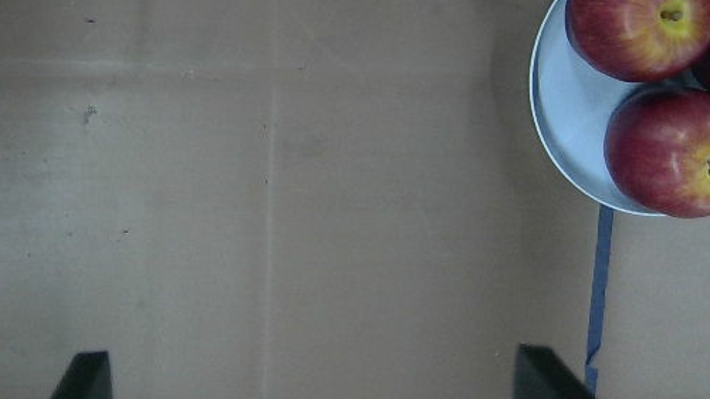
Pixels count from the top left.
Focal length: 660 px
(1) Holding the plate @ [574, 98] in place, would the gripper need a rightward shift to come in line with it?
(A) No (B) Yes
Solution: (B)
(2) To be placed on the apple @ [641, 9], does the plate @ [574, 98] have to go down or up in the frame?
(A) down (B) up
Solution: (B)
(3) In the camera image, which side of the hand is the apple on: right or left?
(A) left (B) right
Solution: (B)
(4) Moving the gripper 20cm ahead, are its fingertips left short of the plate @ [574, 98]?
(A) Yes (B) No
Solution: (A)
